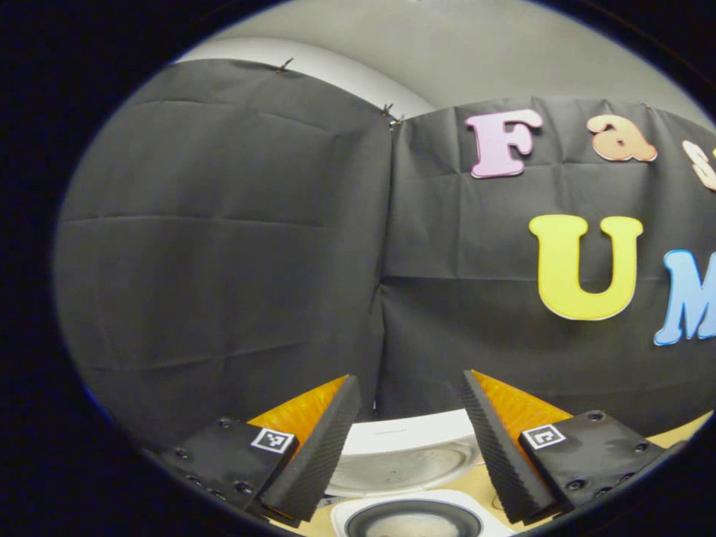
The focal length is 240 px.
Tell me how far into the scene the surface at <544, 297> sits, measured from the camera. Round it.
Looks like 20 inches.
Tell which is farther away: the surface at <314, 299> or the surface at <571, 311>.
The surface at <314, 299>, it's more distant.
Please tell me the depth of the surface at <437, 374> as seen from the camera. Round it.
28 inches, roughly.
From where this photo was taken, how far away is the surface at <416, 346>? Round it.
The surface at <416, 346> sits about 30 inches away.
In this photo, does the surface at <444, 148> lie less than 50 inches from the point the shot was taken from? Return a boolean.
true
